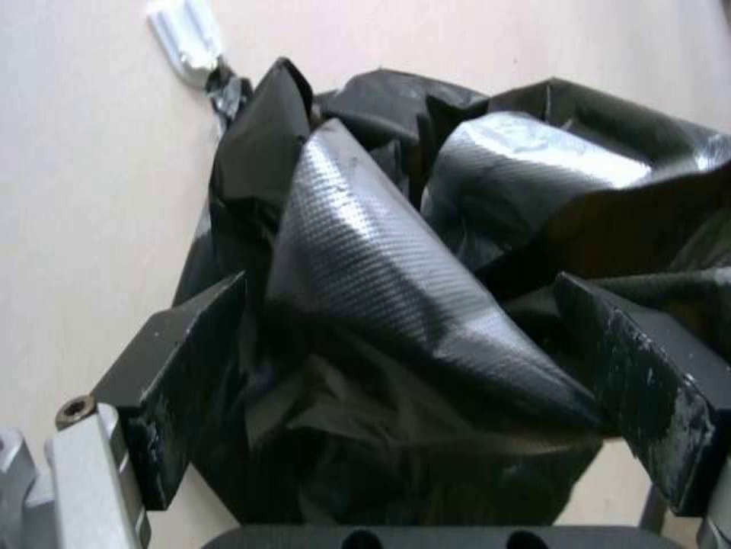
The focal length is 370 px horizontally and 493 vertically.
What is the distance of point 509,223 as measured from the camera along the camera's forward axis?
13.5 centimetres

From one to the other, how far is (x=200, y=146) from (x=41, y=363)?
0.15 meters

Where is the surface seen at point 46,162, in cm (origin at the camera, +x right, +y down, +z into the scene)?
(-20.6, -5.4, 23.6)

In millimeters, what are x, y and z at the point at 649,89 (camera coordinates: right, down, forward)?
(565, -277, 729)

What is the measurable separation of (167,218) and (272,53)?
13.8 centimetres

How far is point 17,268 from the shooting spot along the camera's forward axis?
0.747 ft

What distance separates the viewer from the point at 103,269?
250 millimetres

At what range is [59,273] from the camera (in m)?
0.24

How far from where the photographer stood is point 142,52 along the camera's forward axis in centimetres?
26.6

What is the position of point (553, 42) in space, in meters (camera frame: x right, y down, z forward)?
(0.286, -0.265, 0.558)

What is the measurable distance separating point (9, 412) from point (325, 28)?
32.3 centimetres

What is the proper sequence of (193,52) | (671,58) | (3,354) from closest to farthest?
1. (3,354)
2. (193,52)
3. (671,58)

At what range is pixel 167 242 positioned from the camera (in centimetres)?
27.0

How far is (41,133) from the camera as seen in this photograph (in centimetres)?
23.5

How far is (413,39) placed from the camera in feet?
1.33

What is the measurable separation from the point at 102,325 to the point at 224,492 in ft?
0.39

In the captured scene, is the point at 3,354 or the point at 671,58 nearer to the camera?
the point at 3,354

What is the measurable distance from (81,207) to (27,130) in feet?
0.14

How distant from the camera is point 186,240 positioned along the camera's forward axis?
27.7 centimetres

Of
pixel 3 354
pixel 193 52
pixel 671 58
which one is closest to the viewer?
pixel 3 354

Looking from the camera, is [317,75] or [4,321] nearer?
[4,321]

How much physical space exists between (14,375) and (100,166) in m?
0.11

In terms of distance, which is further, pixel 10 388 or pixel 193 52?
pixel 193 52
